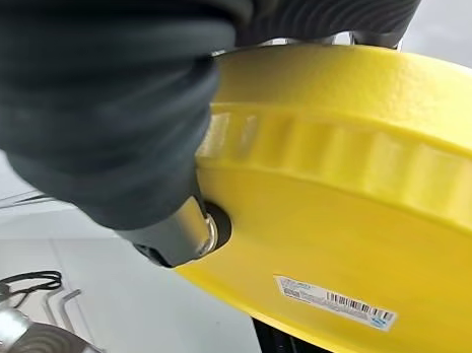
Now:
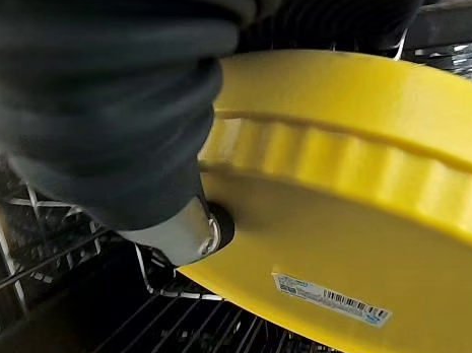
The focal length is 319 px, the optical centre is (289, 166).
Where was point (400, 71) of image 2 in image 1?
moved
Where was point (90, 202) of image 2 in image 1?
on the gripper
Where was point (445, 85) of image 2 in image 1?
moved
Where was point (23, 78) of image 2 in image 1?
on the gripper
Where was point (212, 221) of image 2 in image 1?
on the gripper
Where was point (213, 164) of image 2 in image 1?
on the gripper
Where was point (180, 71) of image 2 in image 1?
on the gripper
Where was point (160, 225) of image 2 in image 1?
on the gripper
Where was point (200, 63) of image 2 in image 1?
on the gripper
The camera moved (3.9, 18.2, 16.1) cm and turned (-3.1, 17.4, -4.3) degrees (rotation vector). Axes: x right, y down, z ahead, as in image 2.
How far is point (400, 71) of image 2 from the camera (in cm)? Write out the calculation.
Same point in image 1: it moved, so can't triangulate
Estimated depth ≈ 7.9 cm
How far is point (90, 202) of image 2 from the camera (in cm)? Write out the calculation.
Same point in image 1: it moves with the camera, so can't triangulate
Estimated depth ≈ 6.8 cm
